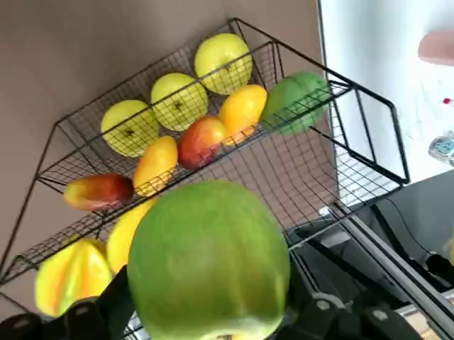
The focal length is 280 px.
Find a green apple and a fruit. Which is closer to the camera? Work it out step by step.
Green apple: pixel (185, 106), depth ~ 52.1 cm
Fruit: pixel (208, 265), depth ~ 10.6 cm
Compare the depths: 10.6 < 52.1
Closer: fruit
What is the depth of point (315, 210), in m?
0.82
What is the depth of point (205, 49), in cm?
49.6
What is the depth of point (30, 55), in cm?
51.3
